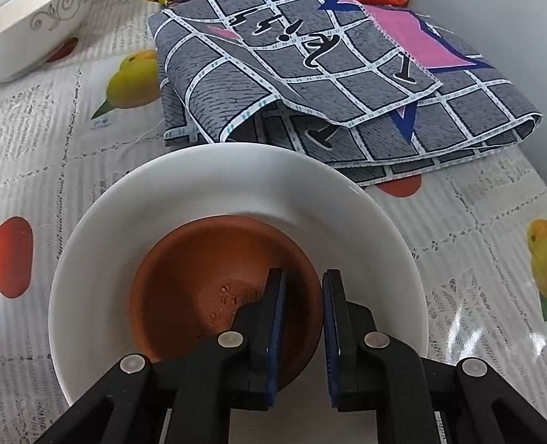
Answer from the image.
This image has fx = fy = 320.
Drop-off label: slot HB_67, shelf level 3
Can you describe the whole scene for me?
A brown bowl sits on a round white plate, with two black gripper fingers reaching in from the bottom edge. Behind the plate is a folded grey cloth with white lines and patches of pink and blue. Everything rests on a light surface decorated with colourful fruit-like prints.
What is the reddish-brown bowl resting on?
A white plate
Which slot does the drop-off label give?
The drop-off label gives slot HB_67.
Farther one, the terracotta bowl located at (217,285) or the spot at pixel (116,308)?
terracotta bowl located at (217,285)
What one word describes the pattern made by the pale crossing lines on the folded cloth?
Checked
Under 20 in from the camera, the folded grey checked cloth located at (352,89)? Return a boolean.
true
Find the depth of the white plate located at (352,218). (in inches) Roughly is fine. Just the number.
4
